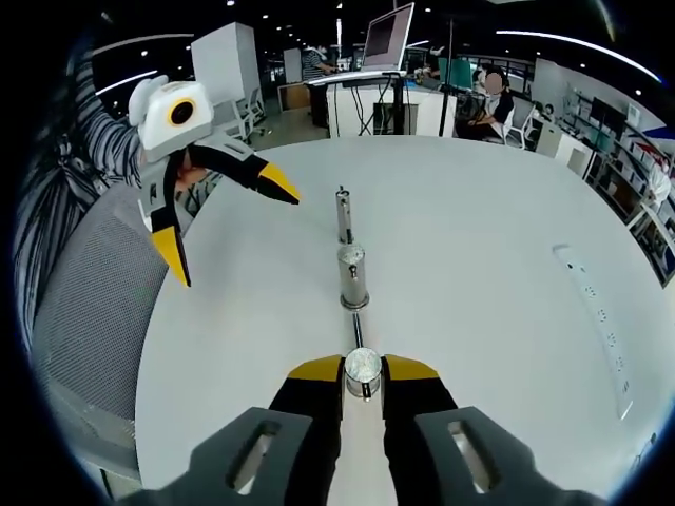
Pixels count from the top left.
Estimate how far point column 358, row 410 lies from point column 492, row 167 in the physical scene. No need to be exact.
That's roughly 52 centimetres.
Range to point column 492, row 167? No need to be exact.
Close to 40 centimetres.
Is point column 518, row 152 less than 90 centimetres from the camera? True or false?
true
